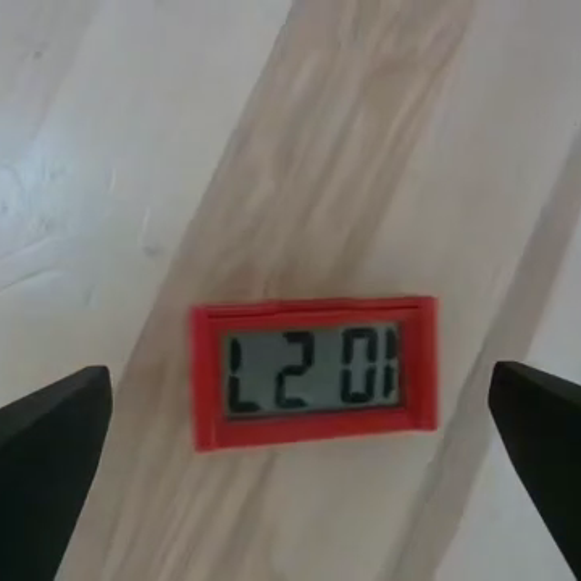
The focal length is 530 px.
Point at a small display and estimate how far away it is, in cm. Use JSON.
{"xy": [294, 370], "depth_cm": 13.2}
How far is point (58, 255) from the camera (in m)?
0.133
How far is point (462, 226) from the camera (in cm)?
15.1
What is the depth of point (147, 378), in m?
0.139
